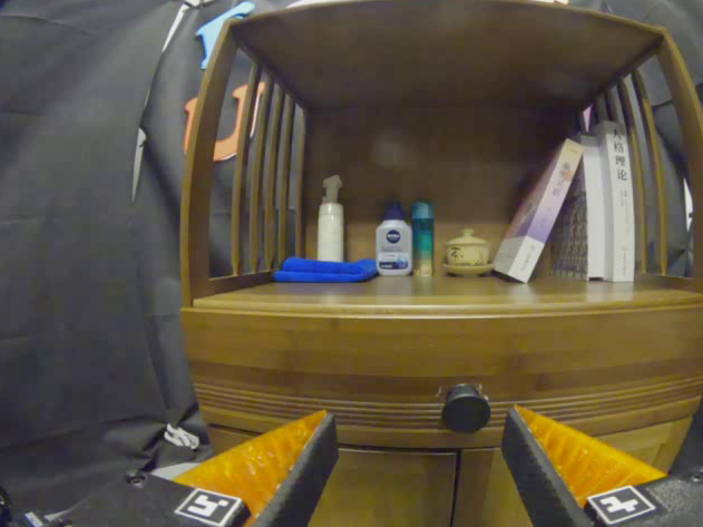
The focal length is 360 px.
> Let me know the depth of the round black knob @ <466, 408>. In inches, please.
9.2
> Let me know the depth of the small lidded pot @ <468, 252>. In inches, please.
20.4
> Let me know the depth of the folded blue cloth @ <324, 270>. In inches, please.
19.9
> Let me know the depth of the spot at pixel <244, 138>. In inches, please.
16.6
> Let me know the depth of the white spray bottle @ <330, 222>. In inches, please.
23.6
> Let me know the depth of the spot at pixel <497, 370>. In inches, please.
10.3
